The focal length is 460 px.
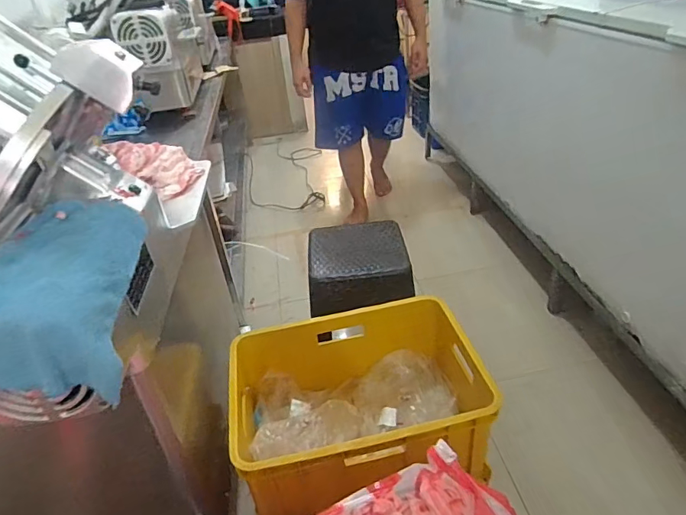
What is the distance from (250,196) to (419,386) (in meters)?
1.75

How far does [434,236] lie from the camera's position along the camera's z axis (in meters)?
2.32

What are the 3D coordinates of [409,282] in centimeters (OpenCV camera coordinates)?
(17.8, 6.7, 124.1)

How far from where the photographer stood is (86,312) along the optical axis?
1.631ft

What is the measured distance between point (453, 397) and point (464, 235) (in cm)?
127.9

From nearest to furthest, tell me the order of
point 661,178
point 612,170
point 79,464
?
point 79,464
point 661,178
point 612,170

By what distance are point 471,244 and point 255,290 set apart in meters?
1.01

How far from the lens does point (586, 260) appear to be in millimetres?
1422

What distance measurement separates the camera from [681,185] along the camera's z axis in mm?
1161

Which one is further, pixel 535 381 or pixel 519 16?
pixel 519 16

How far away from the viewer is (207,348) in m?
1.17

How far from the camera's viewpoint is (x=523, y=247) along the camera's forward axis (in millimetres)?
1873

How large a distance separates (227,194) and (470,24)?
1314 mm

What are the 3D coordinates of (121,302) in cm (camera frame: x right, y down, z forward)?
(-27.8, 5.6, 57.8)

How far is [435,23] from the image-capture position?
2.28m

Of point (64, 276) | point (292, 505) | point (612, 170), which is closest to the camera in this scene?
point (64, 276)

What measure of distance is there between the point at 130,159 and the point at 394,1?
1383mm

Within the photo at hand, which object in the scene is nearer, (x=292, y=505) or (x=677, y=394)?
(x=292, y=505)

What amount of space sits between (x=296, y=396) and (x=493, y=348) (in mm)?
1093

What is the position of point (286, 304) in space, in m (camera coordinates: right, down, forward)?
(-0.230, 0.193, 1.890)

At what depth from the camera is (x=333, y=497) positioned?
84.6cm

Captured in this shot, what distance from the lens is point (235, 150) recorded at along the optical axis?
269.6cm

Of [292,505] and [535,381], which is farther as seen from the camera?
[535,381]
